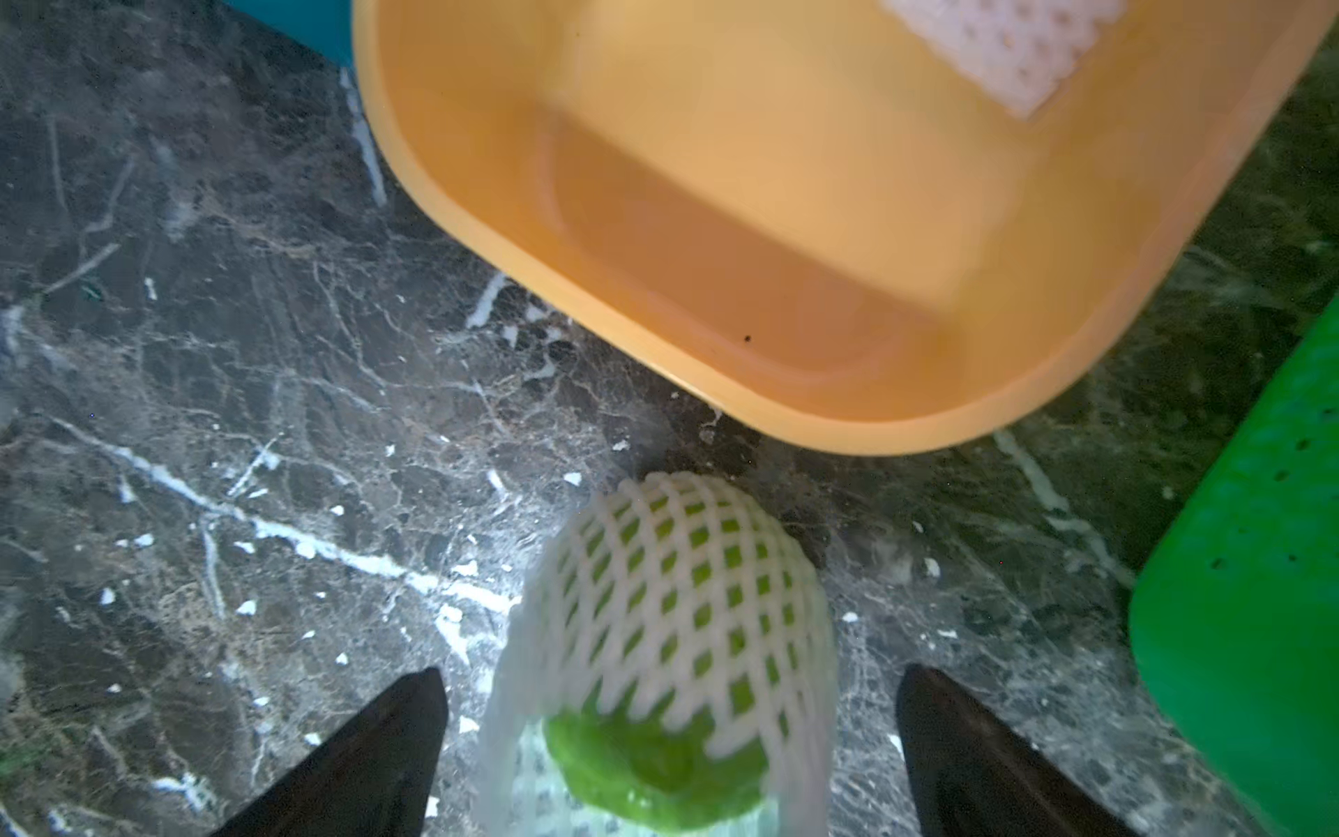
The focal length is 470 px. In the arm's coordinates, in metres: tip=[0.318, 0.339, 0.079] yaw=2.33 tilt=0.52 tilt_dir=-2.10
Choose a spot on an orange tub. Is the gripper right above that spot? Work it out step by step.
Orange tub: pixel (856, 435)
Going straight down, the gripper lands at: (666, 697)
Gap right in the picture: about 0.036 m
Gap up in the picture: about 0.050 m
Picture right, in the arm's axes = (cos(yaw), sin(yaw)) = (cos(2.33), sin(2.33)) = (-0.688, 0.725)
Picture up, in the arm's axes = (-sin(yaw), cos(yaw)) = (-0.725, -0.688)
Move = gap right * picture right + gap up * picture up = 0.036 * (-0.688, 0.725) + 0.050 * (-0.725, -0.688) = (-0.061, -0.008) m
New position = tip + move = (0.318, 0.339) + (-0.061, -0.008) = (0.257, 0.331) m
Distance to move = sqrt((-0.061)^2 + (-0.008)^2) = 0.062 m
Lined up (within 0.02 m)? 0.062 >= 0.02, so no
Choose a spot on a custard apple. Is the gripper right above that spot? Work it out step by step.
Custard apple: pixel (673, 637)
Going straight down, the gripper lands at: (666, 697)
Gap right in the picture: about 0.002 m
Gap up in the picture: about 0.012 m
Picture right, in the arm's axes = (cos(yaw), sin(yaw)) = (cos(2.33), sin(2.33)) = (-0.688, 0.725)
Picture up, in the arm's axes = (-sin(yaw), cos(yaw)) = (-0.725, -0.688)
Move = gap right * picture right + gap up * picture up = 0.002 * (-0.688, 0.725) + 0.012 * (-0.725, -0.688) = (-0.010, -0.007) m
New position = tip + move = (0.318, 0.339) + (-0.010, -0.007) = (0.308, 0.332) m
Distance to move = sqrt((-0.010)^2 + (-0.007)^2) = 0.012 m
Lined up (within 0.02 m)? 0.012 < 0.02, so yes
